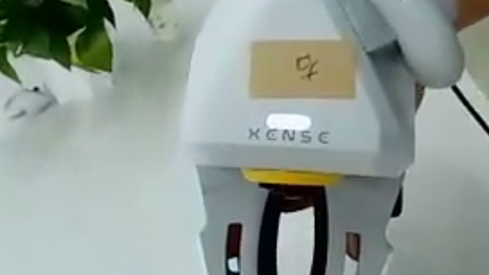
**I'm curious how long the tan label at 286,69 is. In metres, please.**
0.025

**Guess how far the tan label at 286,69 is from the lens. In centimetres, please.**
8.9

